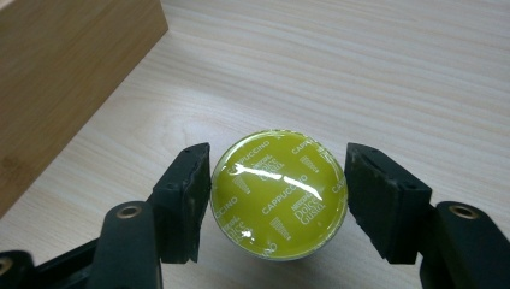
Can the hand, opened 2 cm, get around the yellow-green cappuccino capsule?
Nope.
